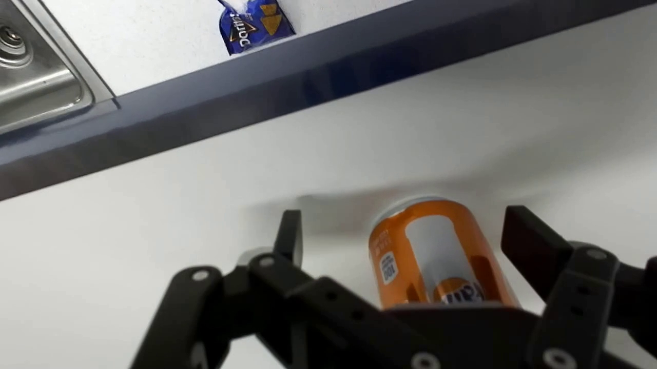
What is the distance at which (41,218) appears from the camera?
6.42 inches

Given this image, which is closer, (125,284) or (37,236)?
(37,236)

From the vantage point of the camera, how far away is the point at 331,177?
16.4 centimetres

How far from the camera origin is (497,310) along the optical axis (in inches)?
3.61

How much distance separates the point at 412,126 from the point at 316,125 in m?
0.04

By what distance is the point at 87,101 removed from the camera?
81.4 centimetres

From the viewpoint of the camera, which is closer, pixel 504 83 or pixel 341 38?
pixel 504 83

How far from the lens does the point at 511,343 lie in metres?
0.08

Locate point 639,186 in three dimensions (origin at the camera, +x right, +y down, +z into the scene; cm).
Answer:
(15.0, 0.3, 18.2)

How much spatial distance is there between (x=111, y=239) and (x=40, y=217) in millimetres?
29

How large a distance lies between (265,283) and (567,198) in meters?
0.16

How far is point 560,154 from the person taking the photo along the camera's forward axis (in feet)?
0.55

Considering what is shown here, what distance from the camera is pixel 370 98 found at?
14.4cm

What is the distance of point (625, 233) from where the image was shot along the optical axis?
0.20 m

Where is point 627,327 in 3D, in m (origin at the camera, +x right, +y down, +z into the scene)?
(0.085, 0.042, 0.108)

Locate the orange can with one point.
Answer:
(431, 250)

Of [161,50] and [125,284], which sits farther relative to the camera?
[161,50]

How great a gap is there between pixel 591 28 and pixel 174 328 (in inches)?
6.48
